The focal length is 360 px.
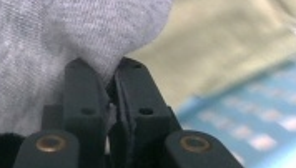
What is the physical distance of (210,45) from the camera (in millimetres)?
207

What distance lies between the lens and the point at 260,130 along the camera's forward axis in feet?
0.56

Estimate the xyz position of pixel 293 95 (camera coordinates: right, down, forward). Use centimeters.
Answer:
(6.4, 0.5, 18.3)

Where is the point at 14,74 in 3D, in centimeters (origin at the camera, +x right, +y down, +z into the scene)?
(-4.3, -0.3, 11.1)

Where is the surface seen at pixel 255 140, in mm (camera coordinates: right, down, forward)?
(43, 23, 165)

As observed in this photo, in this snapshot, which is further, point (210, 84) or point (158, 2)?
point (210, 84)

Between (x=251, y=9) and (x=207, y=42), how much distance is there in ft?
0.09

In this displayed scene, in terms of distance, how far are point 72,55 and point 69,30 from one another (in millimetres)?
11

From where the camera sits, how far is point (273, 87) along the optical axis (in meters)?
0.20

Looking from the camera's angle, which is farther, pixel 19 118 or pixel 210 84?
pixel 210 84

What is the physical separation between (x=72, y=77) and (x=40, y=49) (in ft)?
0.07

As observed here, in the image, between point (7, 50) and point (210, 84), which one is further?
point (210, 84)

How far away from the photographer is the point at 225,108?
0.655ft

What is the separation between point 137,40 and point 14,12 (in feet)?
0.13

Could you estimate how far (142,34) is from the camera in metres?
0.12

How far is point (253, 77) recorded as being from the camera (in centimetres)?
21.2

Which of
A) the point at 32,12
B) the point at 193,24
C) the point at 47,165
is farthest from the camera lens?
the point at 193,24

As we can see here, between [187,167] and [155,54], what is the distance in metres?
0.14

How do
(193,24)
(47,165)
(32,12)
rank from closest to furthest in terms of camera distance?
(47,165) → (32,12) → (193,24)

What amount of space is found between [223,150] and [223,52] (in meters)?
0.14

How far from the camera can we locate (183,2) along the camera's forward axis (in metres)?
0.20

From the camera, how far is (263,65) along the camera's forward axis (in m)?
0.21

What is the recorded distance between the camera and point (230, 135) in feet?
0.58
